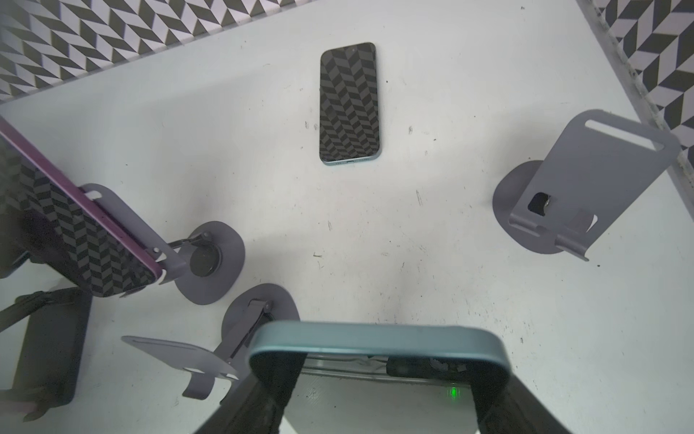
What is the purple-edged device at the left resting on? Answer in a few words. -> A grey stand
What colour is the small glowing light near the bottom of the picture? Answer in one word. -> Green
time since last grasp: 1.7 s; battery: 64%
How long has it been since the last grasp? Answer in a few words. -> 1.7 s
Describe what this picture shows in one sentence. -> A view down onto a white surface with grey device stands, one of them holding a phone-like device, another phone-like device lying flat, and part of a gripper at the bottom edge.
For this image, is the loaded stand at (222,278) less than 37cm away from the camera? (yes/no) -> yes
